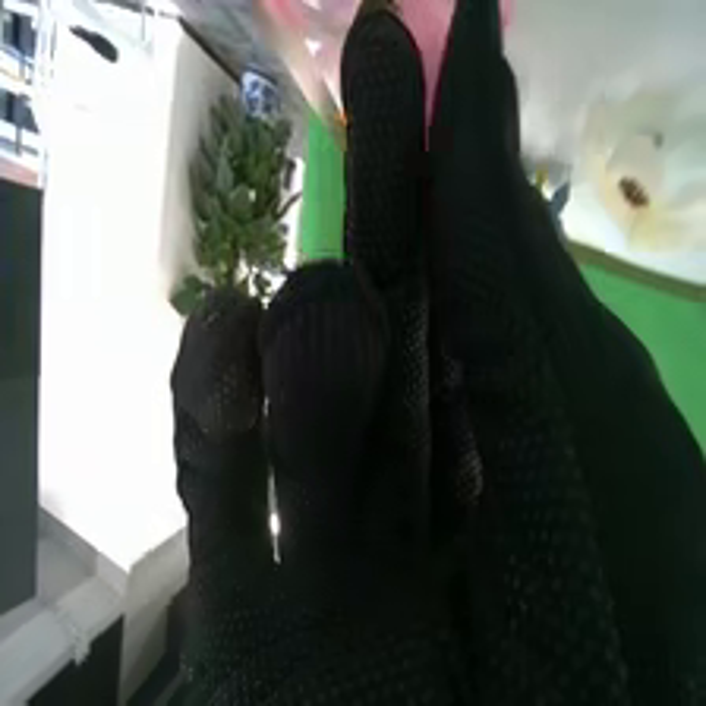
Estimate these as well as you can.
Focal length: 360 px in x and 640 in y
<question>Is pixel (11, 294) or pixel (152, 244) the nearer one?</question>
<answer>pixel (11, 294)</answer>
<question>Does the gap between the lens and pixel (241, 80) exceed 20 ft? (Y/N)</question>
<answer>N</answer>
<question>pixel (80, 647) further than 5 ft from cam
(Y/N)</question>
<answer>Y</answer>
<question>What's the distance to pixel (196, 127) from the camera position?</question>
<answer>8.8 ft</answer>
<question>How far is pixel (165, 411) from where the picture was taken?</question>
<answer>9.1 ft</answer>
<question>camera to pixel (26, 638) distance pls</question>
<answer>7.7 ft</answer>
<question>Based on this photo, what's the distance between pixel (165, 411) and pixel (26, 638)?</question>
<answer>3.7 ft</answer>
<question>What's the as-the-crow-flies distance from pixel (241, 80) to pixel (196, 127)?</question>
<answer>1.3 ft</answer>
